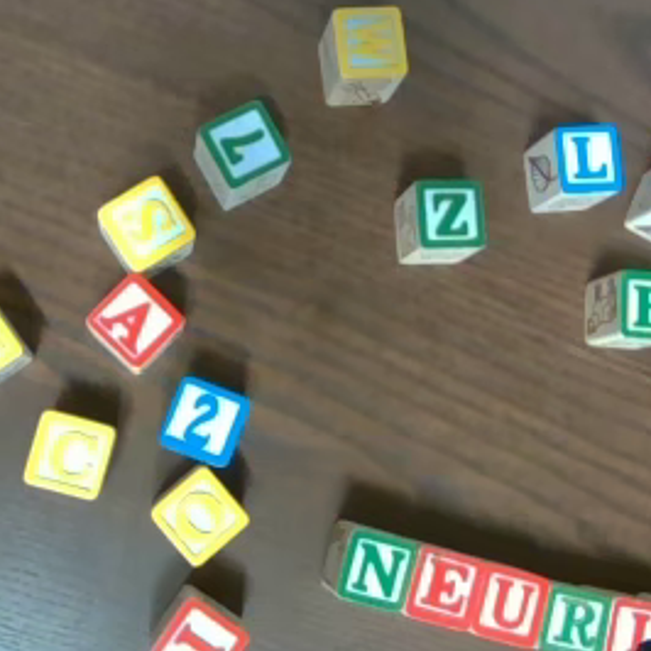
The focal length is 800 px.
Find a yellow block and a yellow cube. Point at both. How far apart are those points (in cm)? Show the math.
Yellow block: pixel (72, 444), depth ≈ 31.3 cm
Yellow cube: pixel (197, 515), depth ≈ 32.0 cm
Gap across the image ≈ 5.6 cm
Depth gap = 32.0 - 31.3 = 0.7 cm
Distance = √(gap across the image² + depth gap²) = √(5.6² + 0.7²) = 5.6 cm
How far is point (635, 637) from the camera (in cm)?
34.3
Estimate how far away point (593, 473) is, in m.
0.375
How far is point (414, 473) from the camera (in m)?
0.363
